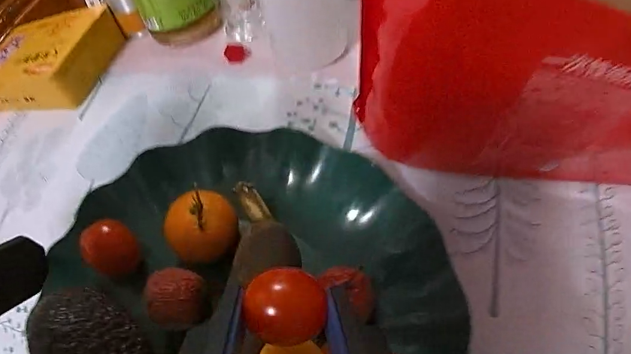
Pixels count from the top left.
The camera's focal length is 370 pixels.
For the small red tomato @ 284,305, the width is 2.6 centimeters.
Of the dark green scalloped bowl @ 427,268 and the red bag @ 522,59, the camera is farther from the dark green scalloped bowl.
